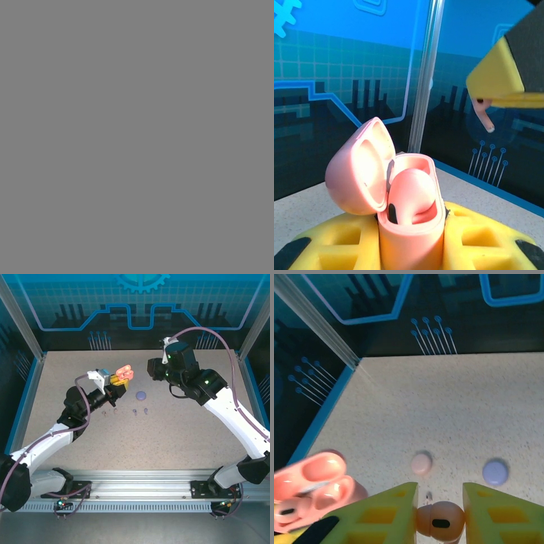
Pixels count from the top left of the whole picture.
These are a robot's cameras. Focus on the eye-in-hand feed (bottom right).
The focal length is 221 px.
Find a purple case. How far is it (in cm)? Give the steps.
Position in the image: (495, 472)
Edge pixels: (482, 472), (508, 472)
Size in pixels = 508 − 482 = 26 px
Physical size ≈ 4.8 cm
Depth = focal length × physical size ÷ size in pixels = 221 × 4.8 ÷ 26 = 40.8 cm
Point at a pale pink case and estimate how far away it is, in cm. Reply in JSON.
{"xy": [321, 470], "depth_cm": 14.6}
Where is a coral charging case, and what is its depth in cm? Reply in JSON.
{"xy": [309, 487], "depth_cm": 14.8}
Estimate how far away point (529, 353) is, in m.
0.573
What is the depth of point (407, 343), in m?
0.696
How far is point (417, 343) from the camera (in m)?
0.683
